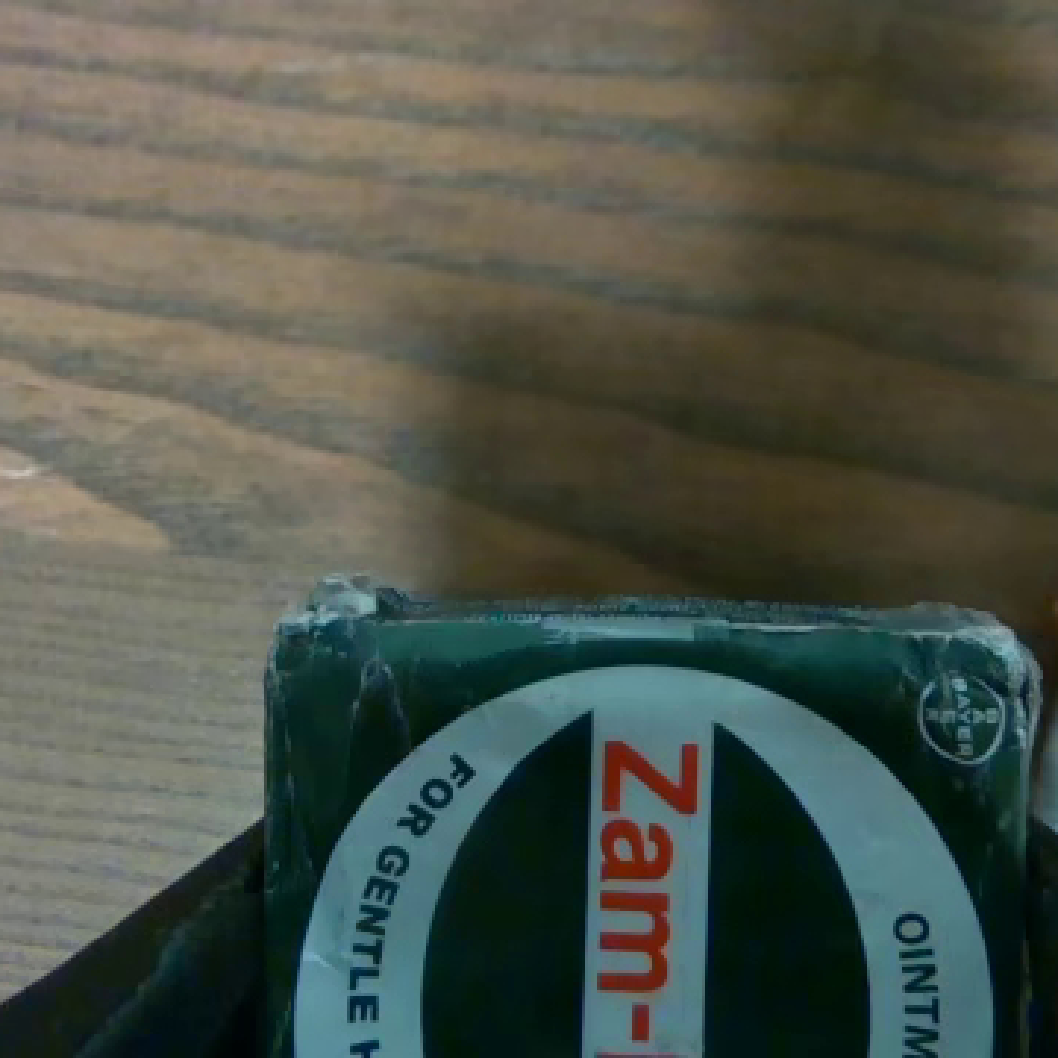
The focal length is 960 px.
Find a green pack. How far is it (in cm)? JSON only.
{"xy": [650, 809], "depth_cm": 7.2}
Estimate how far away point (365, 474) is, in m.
0.13
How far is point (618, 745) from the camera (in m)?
0.07
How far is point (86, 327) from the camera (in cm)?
13.4
